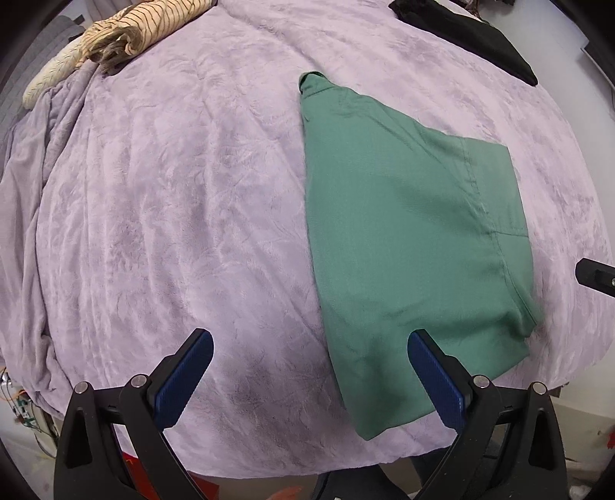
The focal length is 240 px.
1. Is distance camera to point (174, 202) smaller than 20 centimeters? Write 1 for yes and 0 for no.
0
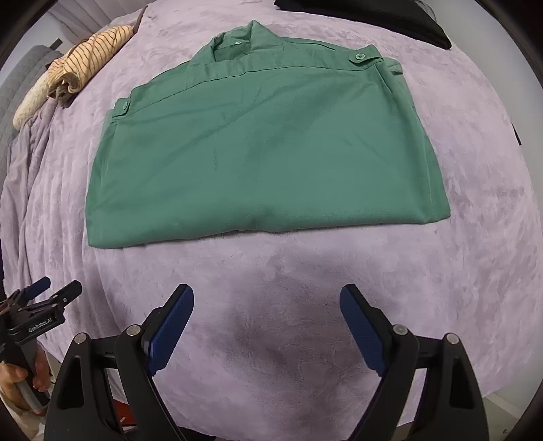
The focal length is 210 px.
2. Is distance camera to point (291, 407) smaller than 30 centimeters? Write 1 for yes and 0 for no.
1
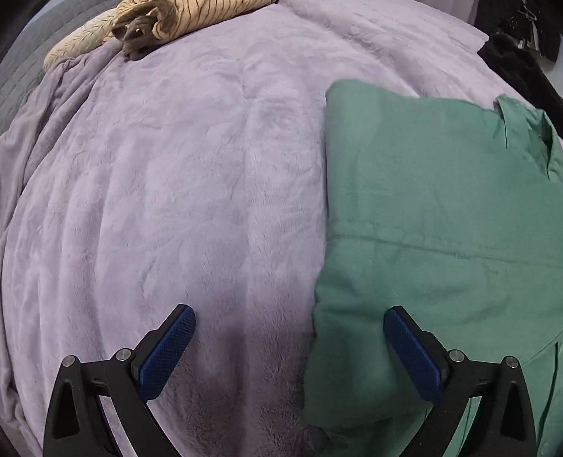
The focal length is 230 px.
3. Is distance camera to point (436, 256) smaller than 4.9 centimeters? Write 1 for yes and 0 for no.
0
